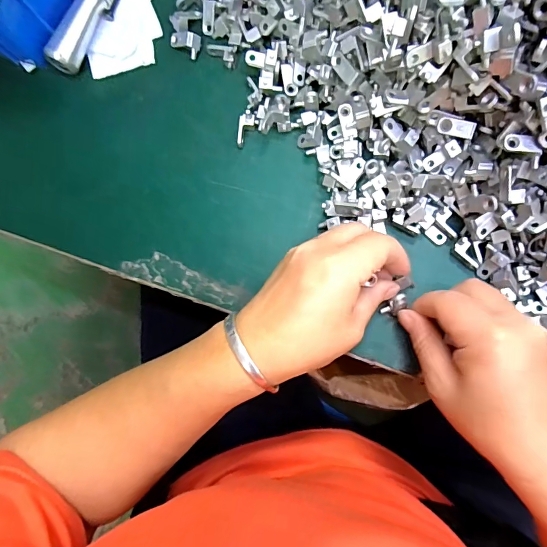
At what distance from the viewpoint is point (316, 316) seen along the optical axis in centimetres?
22.0

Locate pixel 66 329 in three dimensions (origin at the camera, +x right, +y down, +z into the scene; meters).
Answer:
(-0.562, 0.155, 1.111)

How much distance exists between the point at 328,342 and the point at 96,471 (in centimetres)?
15.6

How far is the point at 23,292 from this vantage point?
1084 mm

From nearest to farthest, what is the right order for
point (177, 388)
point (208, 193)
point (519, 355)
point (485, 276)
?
point (519, 355) → point (177, 388) → point (485, 276) → point (208, 193)

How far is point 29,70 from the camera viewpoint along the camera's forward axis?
34.2 cm

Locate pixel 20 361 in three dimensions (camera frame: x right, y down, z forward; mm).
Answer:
(-713, 253, 1156)

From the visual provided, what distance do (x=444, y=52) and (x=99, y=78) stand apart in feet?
0.854

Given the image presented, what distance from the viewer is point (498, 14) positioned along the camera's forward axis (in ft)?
0.684

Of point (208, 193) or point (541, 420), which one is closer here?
point (541, 420)

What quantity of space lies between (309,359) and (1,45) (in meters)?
0.335

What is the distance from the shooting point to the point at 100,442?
236 millimetres

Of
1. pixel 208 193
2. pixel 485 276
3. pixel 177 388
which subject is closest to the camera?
pixel 177 388

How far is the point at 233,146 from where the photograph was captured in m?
0.311

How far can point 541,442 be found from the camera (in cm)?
19.4

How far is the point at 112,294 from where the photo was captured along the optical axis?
1.047 metres

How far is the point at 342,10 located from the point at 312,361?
22.2 centimetres

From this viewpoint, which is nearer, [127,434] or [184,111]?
[127,434]

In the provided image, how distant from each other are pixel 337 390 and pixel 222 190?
30.0 centimetres

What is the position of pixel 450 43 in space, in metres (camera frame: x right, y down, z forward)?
(0.095, -0.123, 0.216)

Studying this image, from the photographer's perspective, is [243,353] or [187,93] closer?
[243,353]

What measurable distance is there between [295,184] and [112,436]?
0.686ft

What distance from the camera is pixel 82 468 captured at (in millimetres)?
233
